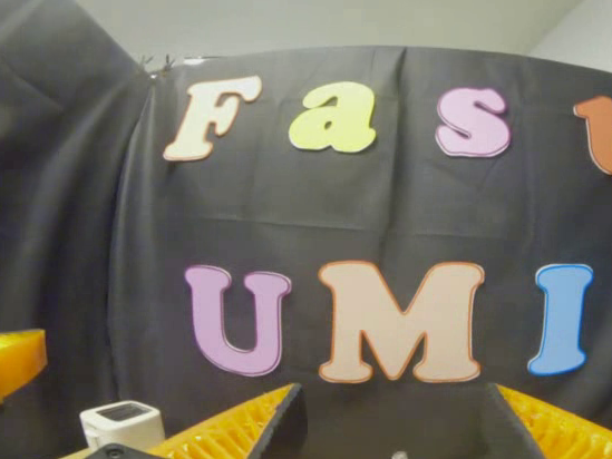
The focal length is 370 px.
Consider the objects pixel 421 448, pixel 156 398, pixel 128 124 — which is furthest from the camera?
pixel 128 124

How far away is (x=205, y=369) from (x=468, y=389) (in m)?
0.646

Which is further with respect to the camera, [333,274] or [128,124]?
[128,124]

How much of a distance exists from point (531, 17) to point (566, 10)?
280 millimetres

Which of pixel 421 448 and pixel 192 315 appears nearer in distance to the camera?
pixel 421 448

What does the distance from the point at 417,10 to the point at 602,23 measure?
118.4 cm

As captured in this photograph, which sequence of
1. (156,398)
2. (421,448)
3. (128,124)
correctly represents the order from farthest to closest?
(128,124), (156,398), (421,448)

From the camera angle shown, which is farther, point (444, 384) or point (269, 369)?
point (269, 369)

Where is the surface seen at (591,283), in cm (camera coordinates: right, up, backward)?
(65.8, -14.4, -63.8)

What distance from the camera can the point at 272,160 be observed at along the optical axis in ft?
2.932

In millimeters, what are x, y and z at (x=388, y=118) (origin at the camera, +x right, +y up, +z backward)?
(193, 316, -841)

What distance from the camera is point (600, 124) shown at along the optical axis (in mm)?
685

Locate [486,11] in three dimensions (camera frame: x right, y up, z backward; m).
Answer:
(1.064, 1.685, -1.754)

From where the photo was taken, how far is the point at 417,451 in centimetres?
68.5

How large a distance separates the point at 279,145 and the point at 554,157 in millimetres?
698

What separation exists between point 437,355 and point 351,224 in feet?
1.275

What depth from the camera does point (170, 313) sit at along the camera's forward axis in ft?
2.911

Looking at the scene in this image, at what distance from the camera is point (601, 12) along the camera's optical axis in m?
1.162

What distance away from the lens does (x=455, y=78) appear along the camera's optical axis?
2.730 feet

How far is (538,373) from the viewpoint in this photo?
0.638m

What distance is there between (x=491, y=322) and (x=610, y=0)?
7.207 ft

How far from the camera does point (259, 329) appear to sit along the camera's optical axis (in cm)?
81.8

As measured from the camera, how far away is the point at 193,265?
893 millimetres
